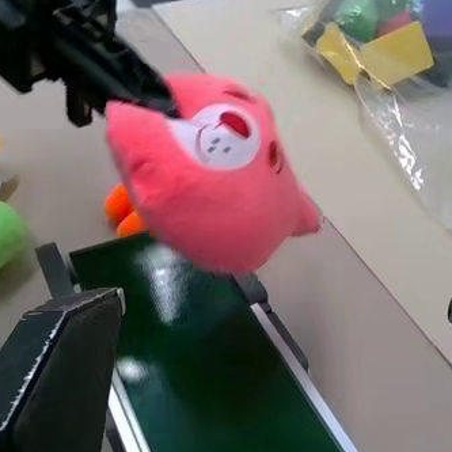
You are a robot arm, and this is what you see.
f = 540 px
narrower than 3 cm, the toy at x=211, y=182? No
For this image, determine the depth of the toy at x=211, y=182. 22.5 cm
